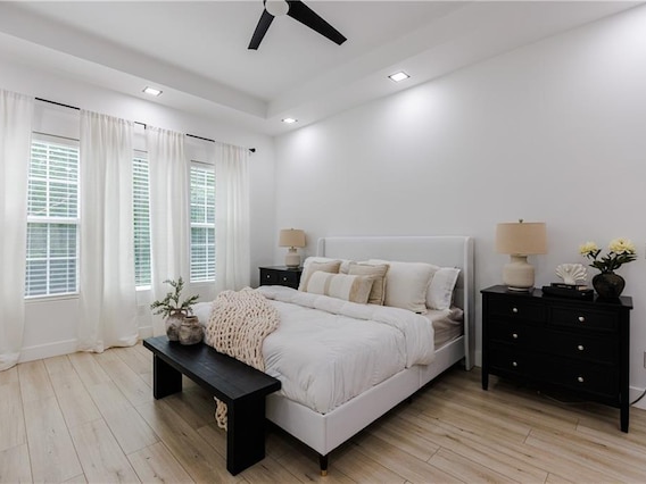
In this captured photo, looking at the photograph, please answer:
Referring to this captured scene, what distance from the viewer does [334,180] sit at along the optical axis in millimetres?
4467

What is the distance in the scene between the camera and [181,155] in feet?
14.0

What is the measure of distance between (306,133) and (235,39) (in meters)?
1.81

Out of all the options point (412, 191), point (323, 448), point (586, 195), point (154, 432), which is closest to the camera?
point (323, 448)

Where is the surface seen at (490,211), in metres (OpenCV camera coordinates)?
(1.55, -0.28, 3.10)

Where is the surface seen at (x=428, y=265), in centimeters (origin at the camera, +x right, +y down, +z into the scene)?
(97, 21, 309)

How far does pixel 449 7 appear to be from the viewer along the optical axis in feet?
8.92

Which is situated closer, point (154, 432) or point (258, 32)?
point (154, 432)

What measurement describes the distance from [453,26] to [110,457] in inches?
151

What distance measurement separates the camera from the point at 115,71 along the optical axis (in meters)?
3.31

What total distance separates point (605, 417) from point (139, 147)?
16.3 feet

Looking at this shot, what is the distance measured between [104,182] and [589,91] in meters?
4.58

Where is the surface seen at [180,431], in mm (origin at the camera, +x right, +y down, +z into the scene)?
(-890, 1182, 2111)

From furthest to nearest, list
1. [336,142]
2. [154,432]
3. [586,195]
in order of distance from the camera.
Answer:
1. [336,142]
2. [586,195]
3. [154,432]

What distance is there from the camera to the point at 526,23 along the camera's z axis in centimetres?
260

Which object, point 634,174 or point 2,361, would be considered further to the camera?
point 2,361

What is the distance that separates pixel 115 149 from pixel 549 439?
4.60 m

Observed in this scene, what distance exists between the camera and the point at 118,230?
375 centimetres

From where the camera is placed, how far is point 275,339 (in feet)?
6.79

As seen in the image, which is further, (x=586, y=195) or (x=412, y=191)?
(x=412, y=191)

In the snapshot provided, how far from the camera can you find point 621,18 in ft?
8.11

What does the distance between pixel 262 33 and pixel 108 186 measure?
2376mm

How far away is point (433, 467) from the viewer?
5.84 feet
